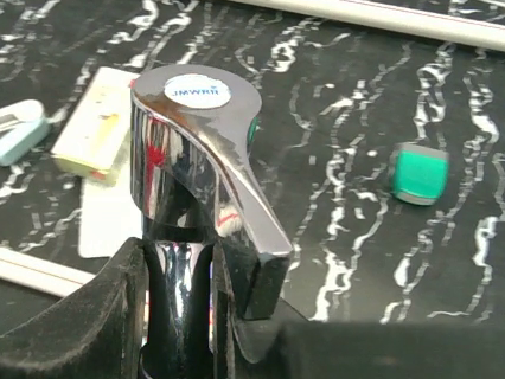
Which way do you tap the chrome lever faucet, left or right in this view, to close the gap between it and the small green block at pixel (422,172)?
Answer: Right
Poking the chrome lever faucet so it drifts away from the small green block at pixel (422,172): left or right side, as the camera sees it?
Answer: Right
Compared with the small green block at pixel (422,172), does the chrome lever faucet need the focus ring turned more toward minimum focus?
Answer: Yes
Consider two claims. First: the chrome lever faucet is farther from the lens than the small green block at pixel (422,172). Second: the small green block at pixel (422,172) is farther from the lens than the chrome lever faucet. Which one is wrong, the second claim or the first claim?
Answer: The first claim
